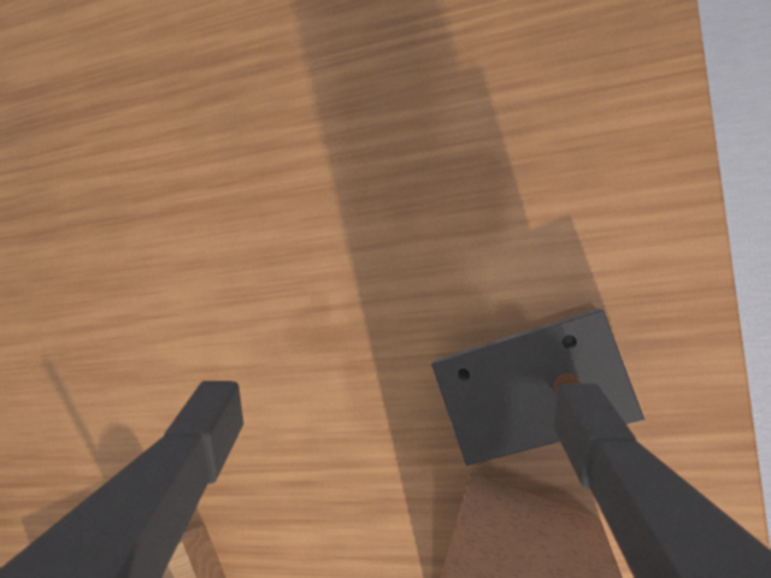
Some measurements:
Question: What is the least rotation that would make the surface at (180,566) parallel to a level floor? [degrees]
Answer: 0

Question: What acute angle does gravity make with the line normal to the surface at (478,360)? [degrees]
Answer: 0

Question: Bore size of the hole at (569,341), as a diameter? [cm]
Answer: 0.6

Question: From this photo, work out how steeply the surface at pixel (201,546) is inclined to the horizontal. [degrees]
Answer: 90

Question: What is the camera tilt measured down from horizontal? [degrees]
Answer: 75

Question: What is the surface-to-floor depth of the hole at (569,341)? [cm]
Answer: 0.7

